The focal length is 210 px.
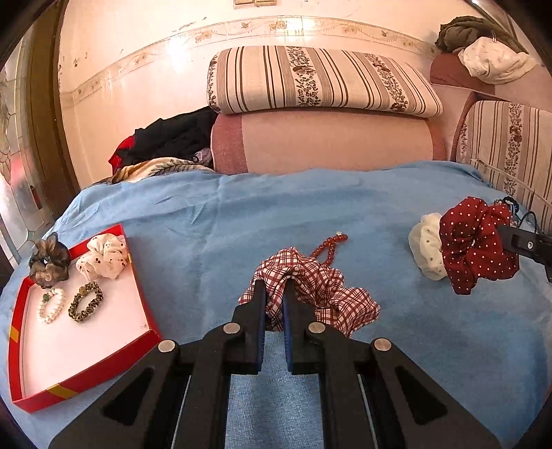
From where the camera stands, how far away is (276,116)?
52.2cm

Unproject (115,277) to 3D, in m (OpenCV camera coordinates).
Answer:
(-0.214, 0.062, 0.221)

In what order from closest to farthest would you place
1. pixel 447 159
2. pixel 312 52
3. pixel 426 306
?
1. pixel 426 306
2. pixel 312 52
3. pixel 447 159

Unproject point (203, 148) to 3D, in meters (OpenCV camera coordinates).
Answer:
(-0.226, -0.262, 0.611)

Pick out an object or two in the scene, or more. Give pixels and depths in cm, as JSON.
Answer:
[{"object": "blue blanket", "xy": [276, 214], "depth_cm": 34.4}, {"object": "red plaid scrunchie", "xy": [321, 293], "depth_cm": 12.2}, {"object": "red tray", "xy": [145, 310], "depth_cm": 15.7}]

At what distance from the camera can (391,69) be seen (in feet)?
1.563

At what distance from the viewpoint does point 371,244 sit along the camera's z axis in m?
0.264

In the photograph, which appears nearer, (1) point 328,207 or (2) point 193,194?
(1) point 328,207

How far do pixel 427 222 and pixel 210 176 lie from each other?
0.503m

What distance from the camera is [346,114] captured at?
0.515 m

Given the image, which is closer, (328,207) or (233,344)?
(233,344)

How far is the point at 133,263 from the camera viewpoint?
25.9 cm

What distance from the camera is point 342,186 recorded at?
1.350 ft

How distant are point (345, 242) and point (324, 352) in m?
0.226

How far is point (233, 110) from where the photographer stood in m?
0.504

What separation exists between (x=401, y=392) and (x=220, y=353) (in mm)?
62

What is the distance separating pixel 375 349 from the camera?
62 millimetres

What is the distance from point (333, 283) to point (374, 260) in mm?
138
